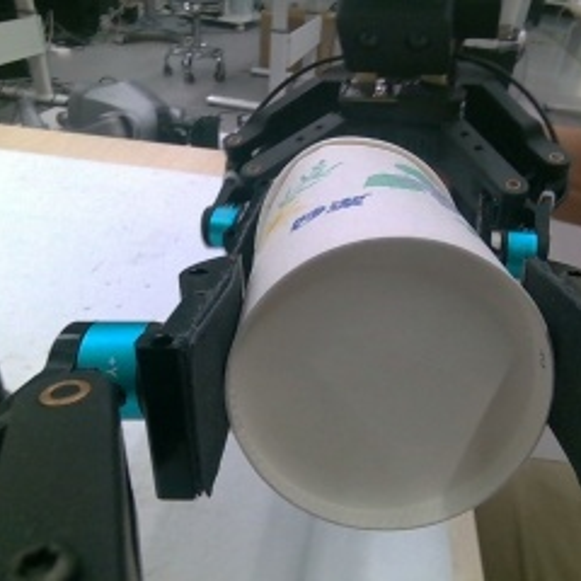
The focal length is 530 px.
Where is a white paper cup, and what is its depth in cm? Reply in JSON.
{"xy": [388, 361], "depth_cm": 8.5}
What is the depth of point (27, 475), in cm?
5.4
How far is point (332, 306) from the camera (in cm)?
8.2
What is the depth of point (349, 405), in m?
0.086
